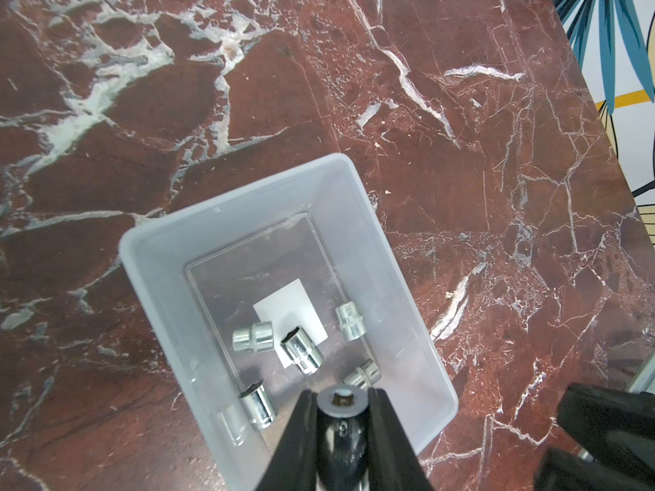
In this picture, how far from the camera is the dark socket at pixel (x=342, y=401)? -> 79 mm
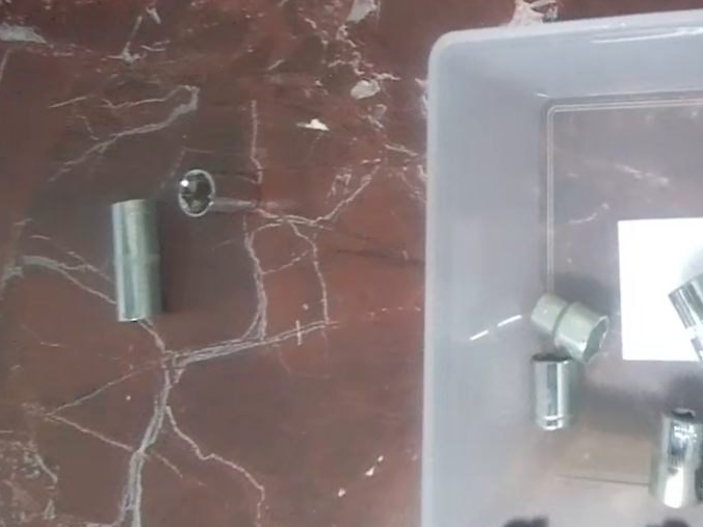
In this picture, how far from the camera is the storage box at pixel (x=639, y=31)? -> 163 mm
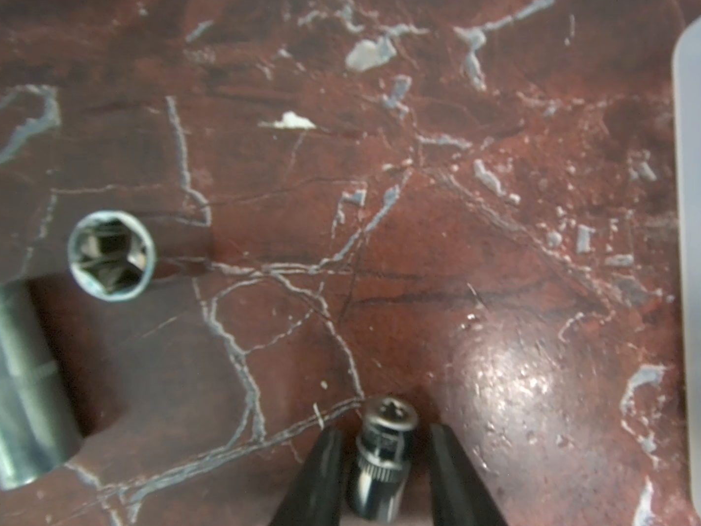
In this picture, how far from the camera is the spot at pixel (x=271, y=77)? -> 89 mm
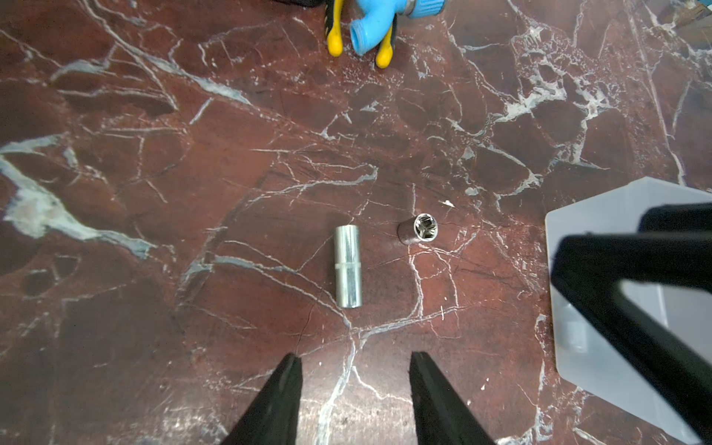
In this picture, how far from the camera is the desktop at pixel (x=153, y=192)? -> 144 mm
